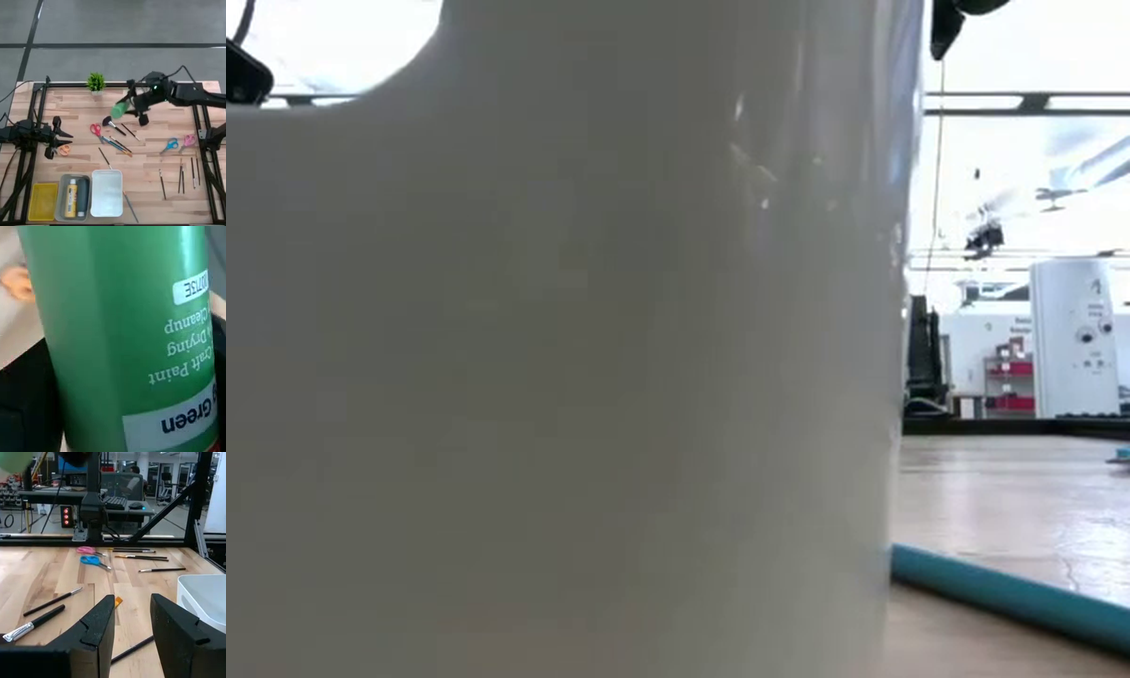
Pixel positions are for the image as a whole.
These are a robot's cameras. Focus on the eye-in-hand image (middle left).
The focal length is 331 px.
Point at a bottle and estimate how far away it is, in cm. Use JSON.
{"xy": [118, 241], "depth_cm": 6.5}
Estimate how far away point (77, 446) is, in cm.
8.0
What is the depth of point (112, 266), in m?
0.066
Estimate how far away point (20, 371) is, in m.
0.074
